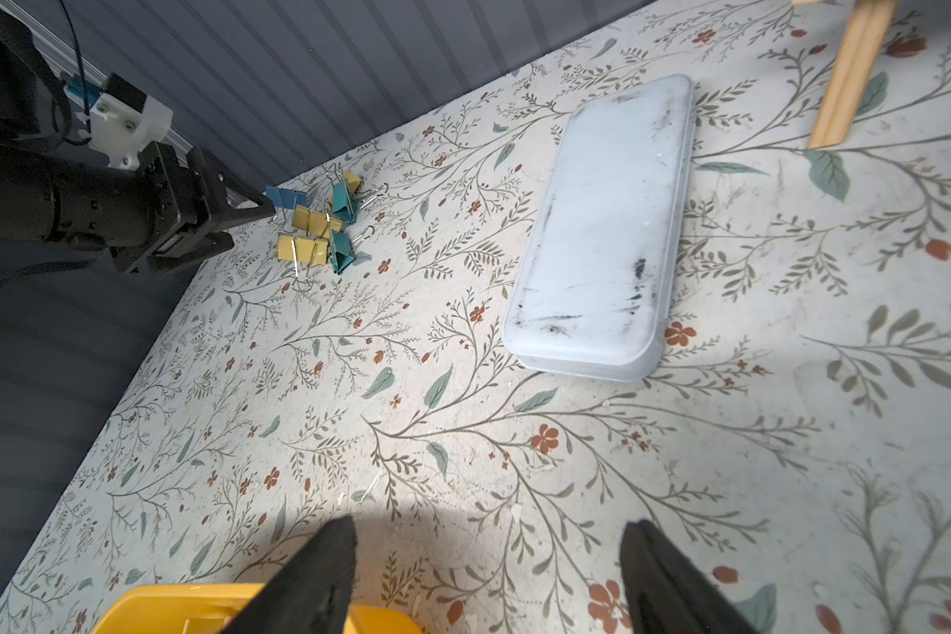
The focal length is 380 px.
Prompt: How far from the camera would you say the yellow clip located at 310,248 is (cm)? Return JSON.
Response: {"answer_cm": 43.2}

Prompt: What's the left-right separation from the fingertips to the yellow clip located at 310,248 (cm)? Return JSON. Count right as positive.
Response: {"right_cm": -20.9}

